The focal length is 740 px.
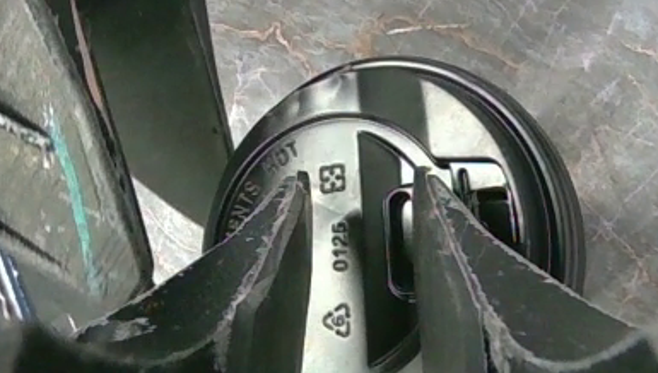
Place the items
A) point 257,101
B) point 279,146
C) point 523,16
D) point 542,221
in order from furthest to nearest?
point 257,101, point 523,16, point 279,146, point 542,221

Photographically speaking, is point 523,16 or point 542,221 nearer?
point 542,221

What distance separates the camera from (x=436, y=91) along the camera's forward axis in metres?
0.163

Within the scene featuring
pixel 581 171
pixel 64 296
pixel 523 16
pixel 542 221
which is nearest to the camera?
pixel 542 221

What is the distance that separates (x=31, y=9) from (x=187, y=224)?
0.196 m

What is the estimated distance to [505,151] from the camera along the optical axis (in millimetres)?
153

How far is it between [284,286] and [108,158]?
0.199ft

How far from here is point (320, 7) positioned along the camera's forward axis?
0.312 metres

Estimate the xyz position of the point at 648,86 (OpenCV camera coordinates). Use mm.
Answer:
(106, -33, 237)

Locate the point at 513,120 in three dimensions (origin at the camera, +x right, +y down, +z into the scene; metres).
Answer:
(0.041, -0.015, 0.160)

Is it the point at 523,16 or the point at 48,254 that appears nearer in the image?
the point at 48,254

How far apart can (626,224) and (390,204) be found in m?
0.112

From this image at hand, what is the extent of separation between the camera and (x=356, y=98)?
16.9 cm

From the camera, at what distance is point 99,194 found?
149mm

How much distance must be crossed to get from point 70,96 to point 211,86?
0.213 feet

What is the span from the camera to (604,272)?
0.771ft

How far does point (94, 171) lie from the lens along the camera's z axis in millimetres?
148

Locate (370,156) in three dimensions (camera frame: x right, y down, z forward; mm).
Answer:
(9, -7, 164)

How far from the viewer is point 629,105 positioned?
0.240 meters

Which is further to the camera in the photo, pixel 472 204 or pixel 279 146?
pixel 279 146

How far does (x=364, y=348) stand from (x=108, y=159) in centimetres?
6.4

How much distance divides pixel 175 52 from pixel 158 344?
146 mm

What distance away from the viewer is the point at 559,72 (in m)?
0.254
